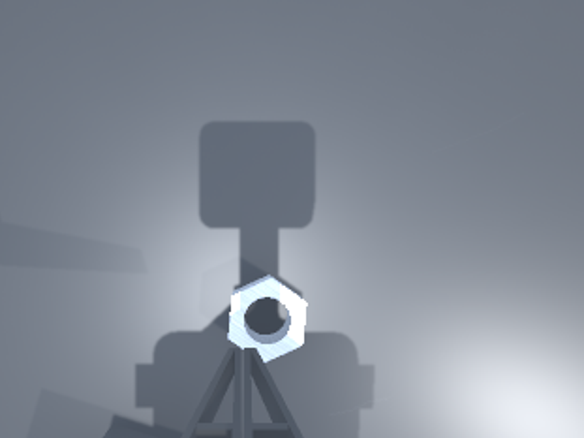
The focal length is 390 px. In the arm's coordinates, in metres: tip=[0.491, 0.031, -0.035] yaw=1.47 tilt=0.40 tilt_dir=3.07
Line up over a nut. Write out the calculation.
Nut: pixel (267, 341)
Where the gripper would land: (243, 331)
Error right in the picture ≈ 0.008 m
Error up in the picture ≈ -0.004 m
Picture right, in the arm's axes = (cos(yaw), sin(yaw)) = (cos(1.47), sin(1.47)) = (0.101, 0.995)
Picture up, in the arm's axes = (-sin(yaw), cos(yaw)) = (-0.995, 0.101)
Move = error right × picture right + error up × picture up = 0.008 × (0.101, 0.995) + (-0.004) × (-0.995, 0.101) = (0.005, 0.008) m
Target = tip + move = (0.491, 0.031) + (0.005, 0.008) = (0.496, 0.039) m
Distance to move = √(0.005² + 0.008²) = 0.009 m
Already lined up (within 0.02 m)? 0.009 < 0.02, so yes
